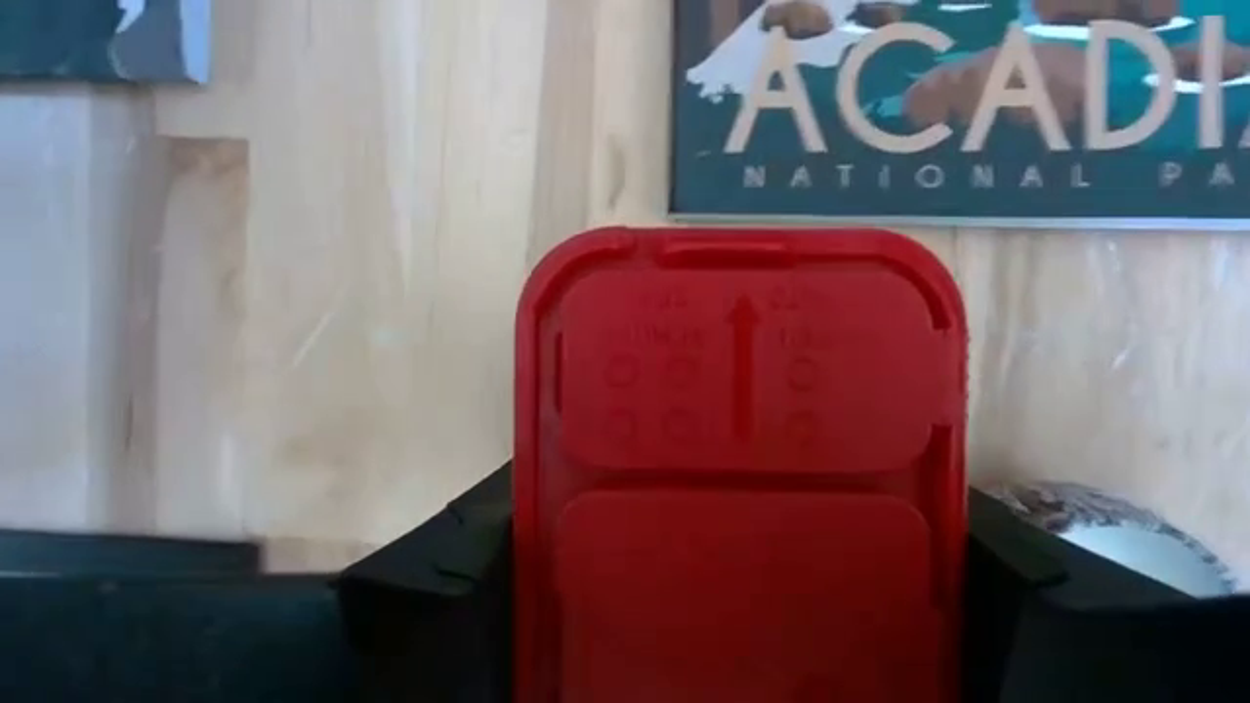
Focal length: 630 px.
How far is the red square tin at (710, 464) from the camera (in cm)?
7.0
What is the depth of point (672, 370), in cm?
6.9
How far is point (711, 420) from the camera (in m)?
0.069
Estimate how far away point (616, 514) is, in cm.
6.9
